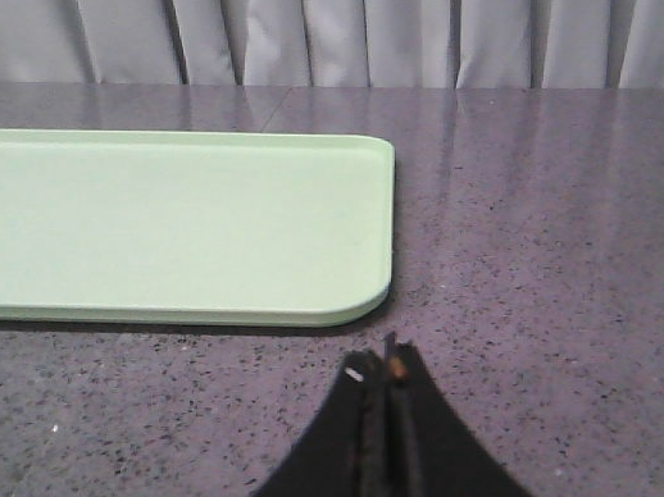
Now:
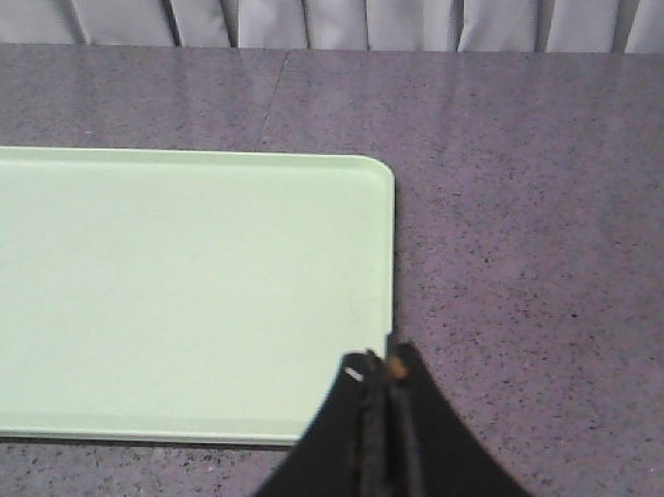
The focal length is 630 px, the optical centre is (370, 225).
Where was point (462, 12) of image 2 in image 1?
[459, 50]
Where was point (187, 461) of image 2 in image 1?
[158, 343]
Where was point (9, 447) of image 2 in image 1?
out of view
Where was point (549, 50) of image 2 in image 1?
[545, 86]
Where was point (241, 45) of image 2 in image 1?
[246, 83]
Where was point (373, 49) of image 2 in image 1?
[374, 86]
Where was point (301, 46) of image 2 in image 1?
[305, 84]
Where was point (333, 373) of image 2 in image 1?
[328, 280]
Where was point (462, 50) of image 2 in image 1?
[460, 87]
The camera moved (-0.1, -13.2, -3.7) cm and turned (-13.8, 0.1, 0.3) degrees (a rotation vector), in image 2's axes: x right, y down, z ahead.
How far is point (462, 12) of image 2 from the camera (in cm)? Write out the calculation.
Match in image 1: (459, 50)
Lens distortion: small
Corrected for the turn = (459, 50) rotated by (13.8, -0.1, -0.3) degrees = (466, -129)
Disparity in y = -129 - 12 = -141 px
Pixels from centre = -129 - 225 = -354 px
Depth = (focal length * move down - pixels from centre * move ahead) / disparity = (630 * (-13.2) - (-354) * (-3.7)) / (-141) = (-8316 - 1309.8) / (-141) = -9625.8 / (-141) = 68.3 cm
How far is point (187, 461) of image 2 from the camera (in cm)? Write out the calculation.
Match in image 1: (158, 343)
Lens distortion: small
Corrected for the turn = (158, 343) rotated by (13.8, -0.1, -0.3) degrees = (160, 191)
Disparity in y = 191 - 461 = -270 px
Pixels from centre = 191 - 225 = -34 px
Depth = (focal length * move down - pixels from centre * move ahead) / disparity = (630 * (-13.2) - (-34) * (-3.7)) / (-270) = (-8316 - 125.8) / (-270) = -8441.8 / (-270) = 31.3 cm
